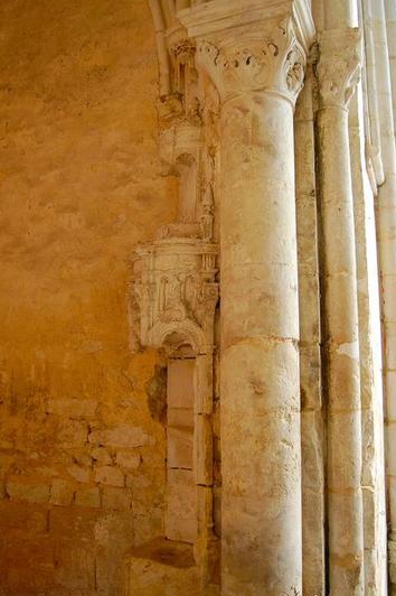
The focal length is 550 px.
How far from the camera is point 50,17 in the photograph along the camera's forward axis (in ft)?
15.7

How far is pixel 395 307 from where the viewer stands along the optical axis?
5339 mm

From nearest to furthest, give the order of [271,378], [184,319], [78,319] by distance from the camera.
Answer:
[271,378], [184,319], [78,319]

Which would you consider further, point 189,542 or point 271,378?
point 189,542

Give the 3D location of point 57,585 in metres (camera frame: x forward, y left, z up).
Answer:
(4.04, 1.03, -2.10)

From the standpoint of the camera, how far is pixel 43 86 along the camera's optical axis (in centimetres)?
469

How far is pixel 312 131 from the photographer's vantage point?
340cm

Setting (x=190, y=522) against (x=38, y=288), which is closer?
(x=190, y=522)

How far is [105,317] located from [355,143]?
7.06 ft

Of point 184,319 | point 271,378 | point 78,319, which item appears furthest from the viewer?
point 78,319

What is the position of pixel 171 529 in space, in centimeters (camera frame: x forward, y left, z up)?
(368, 18, -155)

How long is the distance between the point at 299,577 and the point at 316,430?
0.76 m

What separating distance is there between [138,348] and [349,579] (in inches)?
71.9

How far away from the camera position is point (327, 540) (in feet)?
10.1

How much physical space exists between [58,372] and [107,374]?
47 cm

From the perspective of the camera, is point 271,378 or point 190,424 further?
point 190,424

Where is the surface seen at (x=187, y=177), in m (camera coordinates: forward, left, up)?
(3.93, 0.08, 0.87)

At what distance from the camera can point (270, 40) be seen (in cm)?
303

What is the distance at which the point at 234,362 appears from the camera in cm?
289

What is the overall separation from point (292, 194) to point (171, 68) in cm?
171

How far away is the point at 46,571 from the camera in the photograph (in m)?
4.10

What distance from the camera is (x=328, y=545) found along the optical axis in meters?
3.09

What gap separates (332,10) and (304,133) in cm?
88
